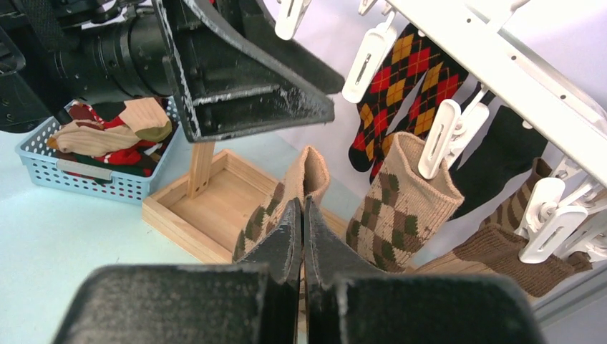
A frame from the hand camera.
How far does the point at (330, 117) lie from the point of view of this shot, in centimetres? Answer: 17.9
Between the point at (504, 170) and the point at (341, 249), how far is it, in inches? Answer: 20.9
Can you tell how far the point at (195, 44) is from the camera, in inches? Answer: 6.6
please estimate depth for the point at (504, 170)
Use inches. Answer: 20.0
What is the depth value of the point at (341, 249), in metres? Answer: 0.088
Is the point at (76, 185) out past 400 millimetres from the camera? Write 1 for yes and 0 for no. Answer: 1
